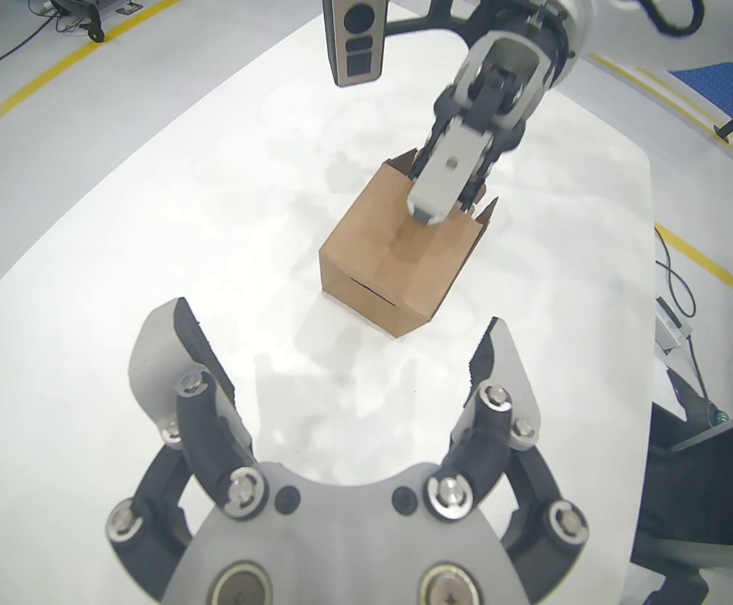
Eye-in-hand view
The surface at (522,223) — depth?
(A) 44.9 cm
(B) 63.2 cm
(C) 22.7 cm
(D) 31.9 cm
D
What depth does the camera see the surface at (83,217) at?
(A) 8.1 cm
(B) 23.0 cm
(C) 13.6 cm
B
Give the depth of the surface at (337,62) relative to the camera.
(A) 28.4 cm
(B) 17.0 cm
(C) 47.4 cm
B
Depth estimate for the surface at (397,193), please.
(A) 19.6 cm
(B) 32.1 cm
A
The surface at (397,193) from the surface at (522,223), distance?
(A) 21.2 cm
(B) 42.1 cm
A
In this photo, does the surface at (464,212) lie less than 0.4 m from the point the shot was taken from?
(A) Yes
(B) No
A
